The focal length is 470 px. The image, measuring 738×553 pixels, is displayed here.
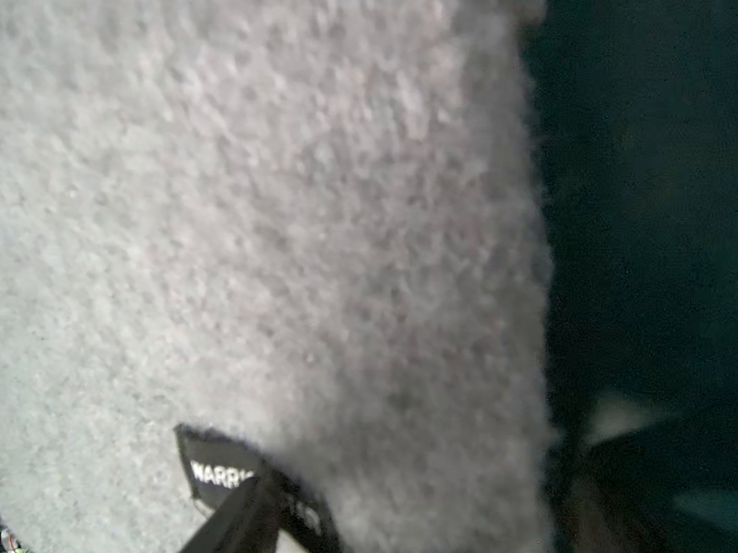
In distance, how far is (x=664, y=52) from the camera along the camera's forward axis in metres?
0.059

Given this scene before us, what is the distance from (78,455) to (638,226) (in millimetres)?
183

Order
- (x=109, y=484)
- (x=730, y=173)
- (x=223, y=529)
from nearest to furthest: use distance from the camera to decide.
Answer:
(x=730, y=173)
(x=223, y=529)
(x=109, y=484)

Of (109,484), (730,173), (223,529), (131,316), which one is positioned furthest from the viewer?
(109,484)

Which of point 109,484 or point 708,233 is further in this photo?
point 109,484

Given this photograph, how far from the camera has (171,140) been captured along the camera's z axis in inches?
2.89

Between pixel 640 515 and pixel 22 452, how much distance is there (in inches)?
9.15

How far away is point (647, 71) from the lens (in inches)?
2.39

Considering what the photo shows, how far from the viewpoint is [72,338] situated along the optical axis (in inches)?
5.11

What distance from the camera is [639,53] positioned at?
60 mm

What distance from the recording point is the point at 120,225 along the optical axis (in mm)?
90

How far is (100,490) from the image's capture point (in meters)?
0.169

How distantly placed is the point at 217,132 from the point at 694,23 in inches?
2.62

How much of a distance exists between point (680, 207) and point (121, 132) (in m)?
0.088

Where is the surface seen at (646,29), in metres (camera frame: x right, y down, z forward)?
(0.038, -0.031, 0.059)

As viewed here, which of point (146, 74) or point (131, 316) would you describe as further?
point (131, 316)

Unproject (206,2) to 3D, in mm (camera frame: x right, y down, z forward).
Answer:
(-21, -34, 62)

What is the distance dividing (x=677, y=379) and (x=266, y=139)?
72mm

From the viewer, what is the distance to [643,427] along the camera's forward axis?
0.077 metres

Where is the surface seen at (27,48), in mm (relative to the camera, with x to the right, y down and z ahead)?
(-61, -38, 86)

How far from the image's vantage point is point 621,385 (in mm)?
78
